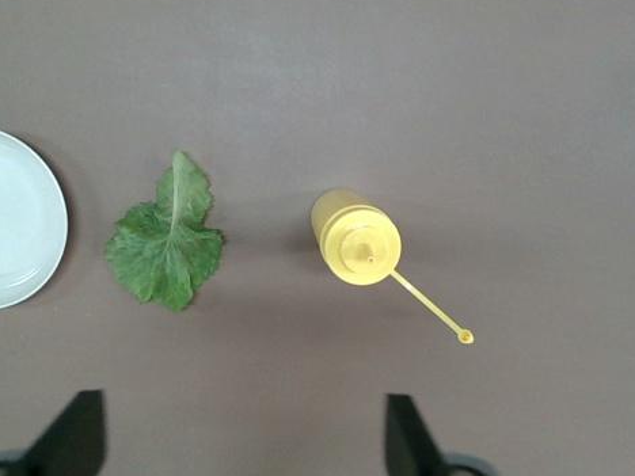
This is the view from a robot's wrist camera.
What distance separates the spot at pixel x=231, y=129 from the camera?
1: 55 centimeters
2: 39 centimeters
=> 1
Measure the straight-line distance from the spot at pixel x=231, y=129 to the spot at pixel x=517, y=410.
1: 10 centimeters
2: 28 centimeters
3: 46 centimeters
4: 17 centimeters
=> 3
In this picture, how far from the camera is the spot at pixel x=517, y=410?
1: 35 centimeters
2: 11 centimeters
3: 19 centimeters
4: 63 centimeters
=> 4
Work out how far the spot at pixel x=499, y=431 is from the camera's viewpoint.
1: 64 centimeters
2: 36 centimeters
=> 1
How far away does the spot at pixel x=90, y=250 sit from the point where this was shot?
1: 206 centimeters
2: 108 centimeters
3: 57 centimeters
=> 3
I want to know how far the spot at pixel x=521, y=250 is from the spot at pixel x=54, y=278.
1: 149 centimeters
2: 88 centimeters
3: 31 centimeters
4: 52 centimeters
=> 4
